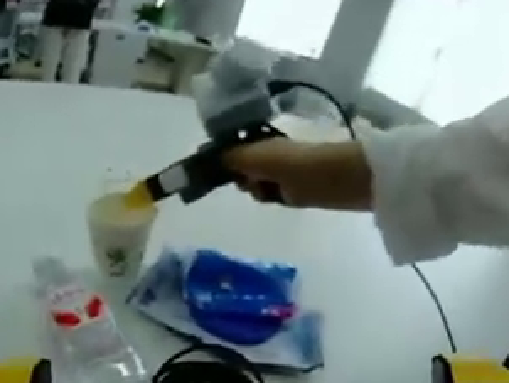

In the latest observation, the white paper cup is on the left.
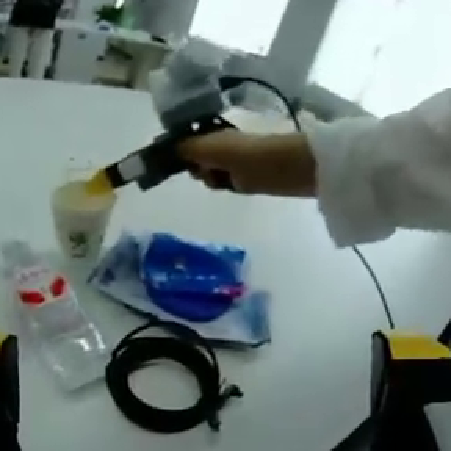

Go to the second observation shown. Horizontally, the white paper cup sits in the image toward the left.
